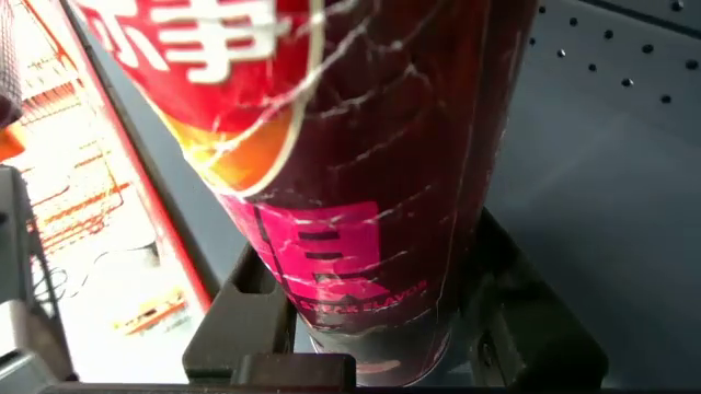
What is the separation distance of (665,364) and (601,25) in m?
0.216

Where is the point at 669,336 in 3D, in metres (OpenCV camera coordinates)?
(0.163, 0.071, 0.180)

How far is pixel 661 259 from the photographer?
0.665ft

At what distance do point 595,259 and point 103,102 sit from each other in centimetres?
40.6

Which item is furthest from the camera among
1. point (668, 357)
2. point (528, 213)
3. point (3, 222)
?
point (3, 222)

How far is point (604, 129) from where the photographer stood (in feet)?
0.845

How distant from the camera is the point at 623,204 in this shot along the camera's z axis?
226 mm

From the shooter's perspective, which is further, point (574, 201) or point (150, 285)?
point (150, 285)

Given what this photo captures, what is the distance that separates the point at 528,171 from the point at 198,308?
232 mm

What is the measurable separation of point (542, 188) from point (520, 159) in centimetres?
2.8

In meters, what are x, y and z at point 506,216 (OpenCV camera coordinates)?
(0.103, 0.013, 0.232)

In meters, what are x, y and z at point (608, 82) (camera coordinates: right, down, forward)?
(0.191, -0.084, 0.260)

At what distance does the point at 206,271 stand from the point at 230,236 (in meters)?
0.028

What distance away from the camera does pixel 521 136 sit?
269 mm

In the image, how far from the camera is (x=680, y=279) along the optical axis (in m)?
0.195

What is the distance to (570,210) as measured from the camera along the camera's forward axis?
0.749ft

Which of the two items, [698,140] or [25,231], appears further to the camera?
[25,231]

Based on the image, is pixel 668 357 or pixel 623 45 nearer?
pixel 668 357

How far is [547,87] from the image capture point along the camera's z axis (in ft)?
0.933

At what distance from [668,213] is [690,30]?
0.366 ft

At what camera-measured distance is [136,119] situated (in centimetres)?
31.0

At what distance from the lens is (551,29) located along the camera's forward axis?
270 millimetres

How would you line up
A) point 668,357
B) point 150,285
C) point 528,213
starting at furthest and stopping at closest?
point 150,285
point 528,213
point 668,357
